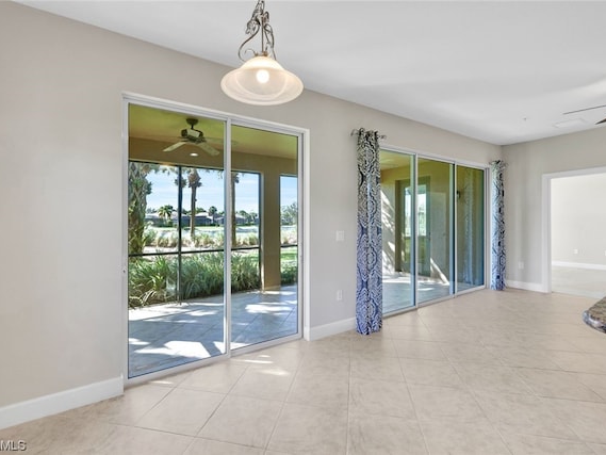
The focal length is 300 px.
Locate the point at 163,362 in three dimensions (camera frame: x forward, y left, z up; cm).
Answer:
(274, 129, -125)

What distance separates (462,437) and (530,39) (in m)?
3.04

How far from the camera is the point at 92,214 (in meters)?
2.26

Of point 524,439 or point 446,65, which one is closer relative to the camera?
point 524,439

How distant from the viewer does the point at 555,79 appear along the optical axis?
10.6 ft

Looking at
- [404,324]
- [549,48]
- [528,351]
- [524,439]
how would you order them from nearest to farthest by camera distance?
[524,439] → [549,48] → [528,351] → [404,324]

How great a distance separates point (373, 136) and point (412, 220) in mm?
1626

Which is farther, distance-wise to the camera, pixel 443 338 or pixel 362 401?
pixel 443 338

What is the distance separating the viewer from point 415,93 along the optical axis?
356 cm

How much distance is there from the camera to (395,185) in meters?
4.68

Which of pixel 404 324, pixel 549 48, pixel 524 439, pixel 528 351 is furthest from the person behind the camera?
pixel 404 324

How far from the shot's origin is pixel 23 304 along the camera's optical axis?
2.01 meters

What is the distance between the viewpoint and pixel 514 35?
2.45m

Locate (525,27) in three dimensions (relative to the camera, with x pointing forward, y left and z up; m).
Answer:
(2.35, -1.70, 1.53)

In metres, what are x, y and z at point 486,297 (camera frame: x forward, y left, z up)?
(5.34, -3.20, -1.23)

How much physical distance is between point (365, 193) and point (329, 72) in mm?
1416

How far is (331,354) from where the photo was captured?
312cm

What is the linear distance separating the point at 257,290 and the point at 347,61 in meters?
2.56

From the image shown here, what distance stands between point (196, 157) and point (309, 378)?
2314mm

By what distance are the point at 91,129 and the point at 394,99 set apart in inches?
127

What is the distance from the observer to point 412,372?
2.74 m

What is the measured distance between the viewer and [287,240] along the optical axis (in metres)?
3.55

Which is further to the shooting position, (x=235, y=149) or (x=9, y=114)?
(x=235, y=149)
